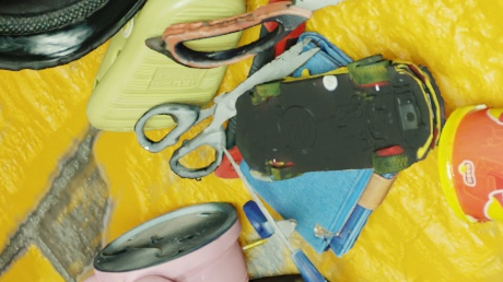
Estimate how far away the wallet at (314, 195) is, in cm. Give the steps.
Edge pixels: (350, 58), (279, 215)
Real size across the view ≈ 12.1 cm
Apparent size = √((350 - 279)² + (215 - 58)²) = 172 px
Focal length ≈ 1000 px
Depth = focal length × real size / apparent size = 1000 × 12.1 / 172 = 70.3 cm
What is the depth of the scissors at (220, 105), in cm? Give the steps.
Edge pixels: (135, 133), (320, 50)
Real size across the view ≈ 14.2 cm
Apparent size = √((320 - 135)² + (133 - 50)²) = 203 px
Depth = focal length × real size / apparent size = 1000 × 14.2 / 203 = 70.0 cm
